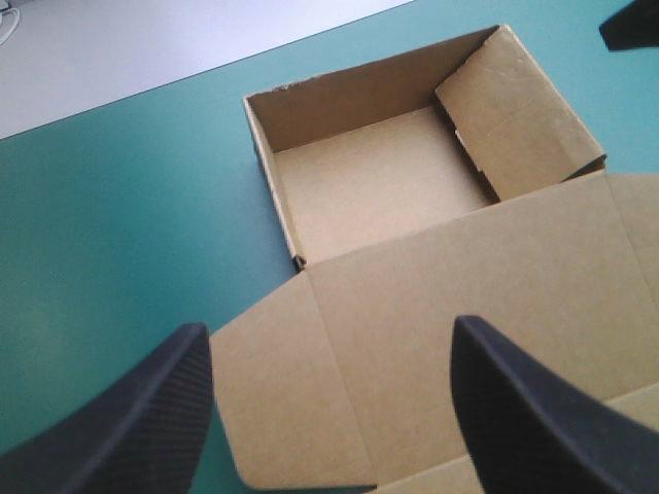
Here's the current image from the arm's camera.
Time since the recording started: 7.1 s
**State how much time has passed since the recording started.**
7.1 seconds have passed since the recording started.

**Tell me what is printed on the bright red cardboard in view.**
The cardboard is brown, not red, and no printing is visible on it.

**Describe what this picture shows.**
An open, empty brown cardboard box with its lid flaps spread out sits on a teal surface, with dark gripper fingers in the foreground.

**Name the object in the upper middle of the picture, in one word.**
Box

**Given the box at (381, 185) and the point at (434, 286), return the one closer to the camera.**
point at (434, 286)

